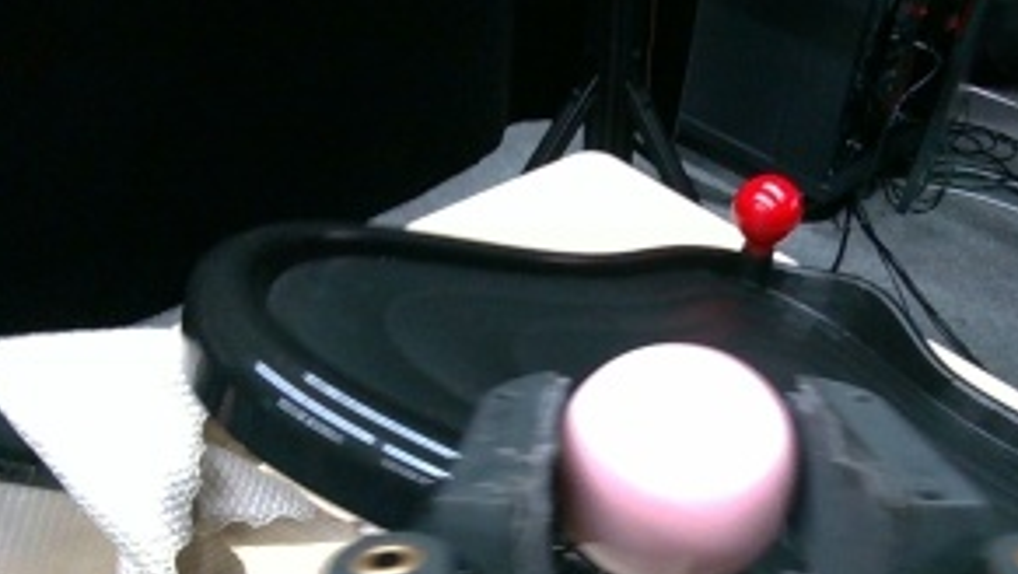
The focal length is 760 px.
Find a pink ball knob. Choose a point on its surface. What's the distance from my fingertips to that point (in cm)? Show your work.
Where the fingertips would meet: pixel (671, 435), depth ≈ 11.2 cm
Pink ball knob: pixel (676, 432), depth ≈ 8.9 cm
Forward = object depth - fingertip depth = 8.9 - 11.2 = -2.3 cm
Right of the fingertips ≈ -0.1 cm
Down from the fingertips ≈ -0.2 cm
Distance = √(forward² + right² + down²) = √((-2.3)² + (-0.1)² + (-0.2)²) = 2.3 cm
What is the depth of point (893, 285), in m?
1.58
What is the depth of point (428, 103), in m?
1.32
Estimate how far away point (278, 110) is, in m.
1.09
